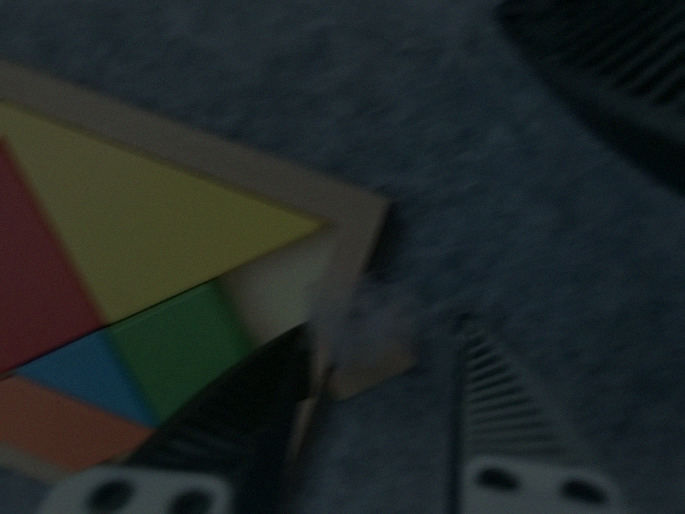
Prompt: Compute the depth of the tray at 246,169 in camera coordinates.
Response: approx. 120 mm

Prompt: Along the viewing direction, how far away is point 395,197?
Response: approx. 125 mm

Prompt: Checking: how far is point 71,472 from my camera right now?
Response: approx. 149 mm

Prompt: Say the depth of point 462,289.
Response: approx. 129 mm

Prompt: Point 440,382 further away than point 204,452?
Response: yes

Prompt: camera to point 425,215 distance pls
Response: approx. 125 mm

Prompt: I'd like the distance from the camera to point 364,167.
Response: approx. 124 mm

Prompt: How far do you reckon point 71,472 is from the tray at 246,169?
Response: approx. 111 mm

